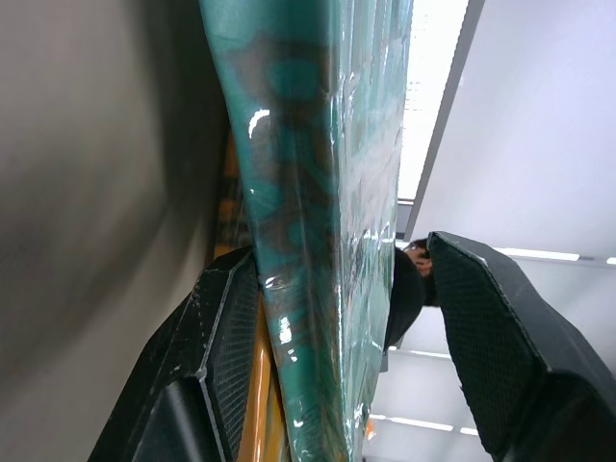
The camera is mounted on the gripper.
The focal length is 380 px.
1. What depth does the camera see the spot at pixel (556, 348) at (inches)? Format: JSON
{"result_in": 2.4}
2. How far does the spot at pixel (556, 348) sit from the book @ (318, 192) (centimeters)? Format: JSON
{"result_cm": 5.1}
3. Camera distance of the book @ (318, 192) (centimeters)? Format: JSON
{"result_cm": 8.1}
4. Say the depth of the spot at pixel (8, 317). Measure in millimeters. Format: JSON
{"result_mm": 64}
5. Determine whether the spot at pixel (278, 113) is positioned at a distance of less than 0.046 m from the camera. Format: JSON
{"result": false}
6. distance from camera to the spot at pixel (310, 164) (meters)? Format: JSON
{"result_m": 0.078}
